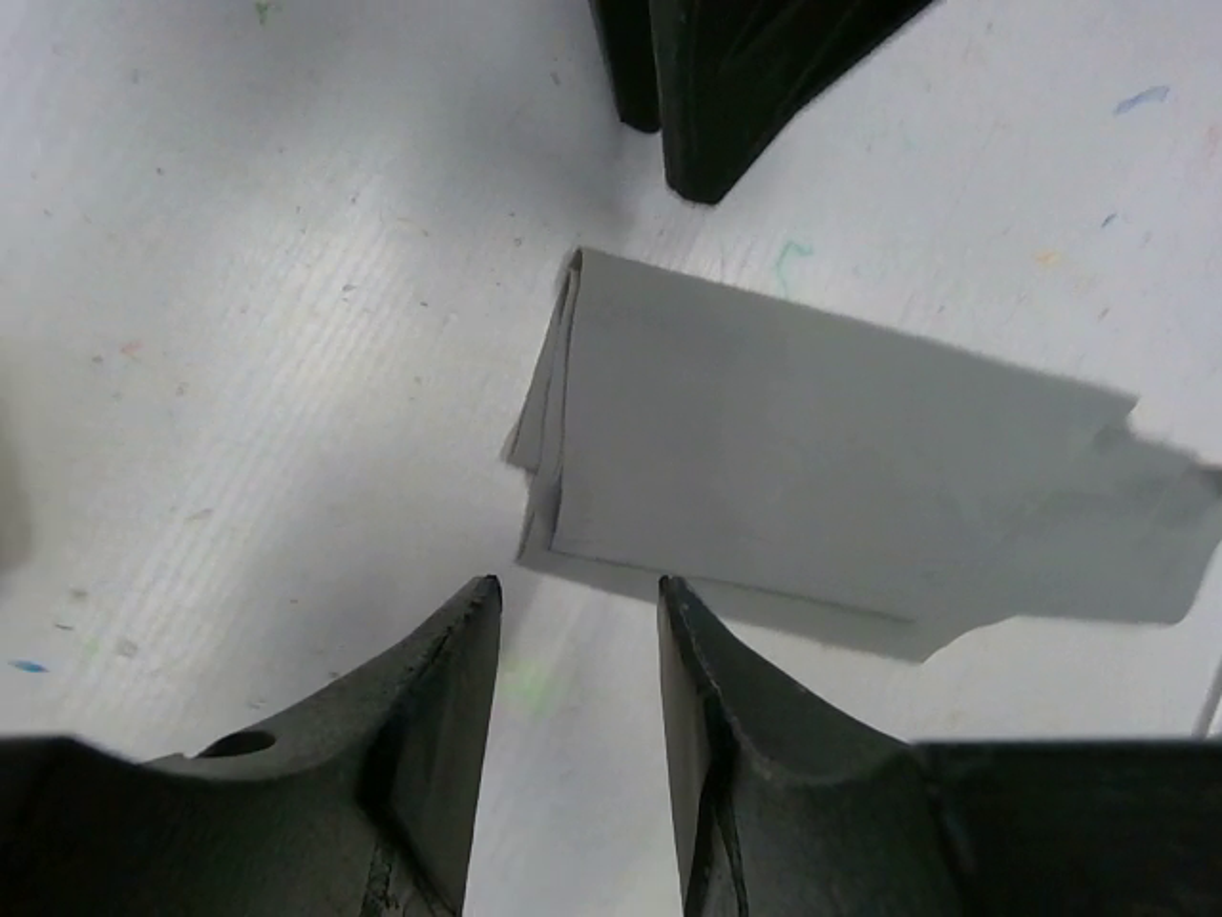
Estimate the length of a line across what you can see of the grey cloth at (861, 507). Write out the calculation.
True size ~ 9.5 cm
Endpoints: (826, 639), (907, 336)
Size in pixels = sqrt((907 - 826)**2 + (639 - 336)**2) = 314 px
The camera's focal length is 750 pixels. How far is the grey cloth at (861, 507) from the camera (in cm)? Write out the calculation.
Depth = focal length * true size / size in pixels = 750 * 9.5 / 314 = 22.7 cm
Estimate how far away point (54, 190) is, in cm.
16.2
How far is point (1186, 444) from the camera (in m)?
0.266
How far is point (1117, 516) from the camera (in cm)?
25.7
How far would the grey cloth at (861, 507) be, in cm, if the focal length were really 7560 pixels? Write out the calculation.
Depth = focal length * true size / size in pixels = 7560 * 9.5 / 314 = 228.7 cm
